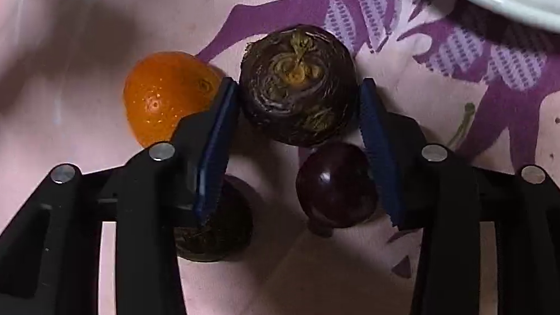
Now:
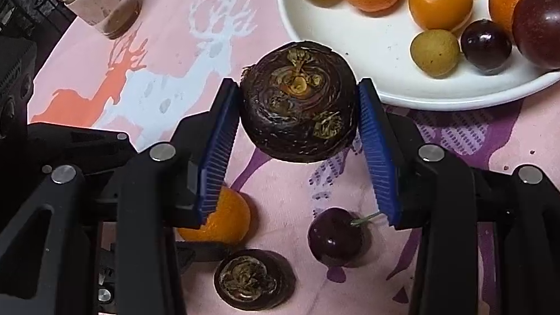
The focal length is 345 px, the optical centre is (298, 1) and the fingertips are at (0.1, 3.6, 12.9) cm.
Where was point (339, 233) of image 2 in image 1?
[334, 187]
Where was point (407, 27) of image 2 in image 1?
out of view
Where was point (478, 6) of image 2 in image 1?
out of view
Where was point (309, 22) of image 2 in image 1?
out of view
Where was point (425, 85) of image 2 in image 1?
out of view
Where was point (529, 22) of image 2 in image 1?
out of view
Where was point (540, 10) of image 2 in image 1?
out of view
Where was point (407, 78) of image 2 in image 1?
out of view
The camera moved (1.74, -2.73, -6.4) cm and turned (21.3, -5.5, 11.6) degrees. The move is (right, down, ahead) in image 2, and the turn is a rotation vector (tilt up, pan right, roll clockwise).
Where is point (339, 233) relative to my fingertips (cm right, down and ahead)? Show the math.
Match in image 1: (334, 187)
Lens distortion: too large to triangulate
Depth ~ 13.2 cm
Right of the camera ~ 1.9 cm
Down from the camera ~ 10.7 cm
Offset = (right, down, depth) - fingertips = (1.9, 10.7, 13.2) - (0.1, 3.6, 12.9) = (1.8, 7.1, 0.3) cm
Would the fingertips close on that exact spot? no
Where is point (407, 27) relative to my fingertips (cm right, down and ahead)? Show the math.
Match in image 1: out of view, so can't triangulate
Depth ~ 21.6 cm
Right of the camera ~ 7.1 cm
Down from the camera ~ 1.7 cm
Offset = (right, down, depth) - fingertips = (7.1, 1.7, 21.6) - (0.1, 3.6, 12.9) = (7.0, -1.9, 8.7) cm
Would the fingertips close on that exact spot? no
